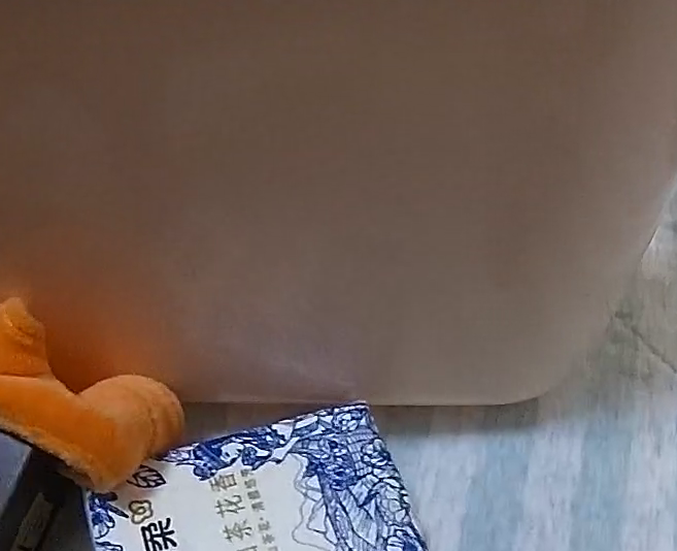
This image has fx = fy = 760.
[request] distance from camera to the spot at [461, 273]? (in centimetres) No need to be exact.
[reply] About 14 cm
[request] the depth at the spot at [237, 284]? (in centimetres) No need to be exact.
[reply] About 14 cm
[request] For the spot at [64, 235] and the spot at [674, 522], whose distance to the camera is larger?
[reply] The spot at [674, 522]
[request] I need to know which of the spot at [581, 462] and the spot at [545, 253] is farther from the camera.
[reply] The spot at [581, 462]
[request] How far is the spot at [622, 459] from where the picture was taken? (in centimetres) No need to be exact.
[reply] About 18 cm
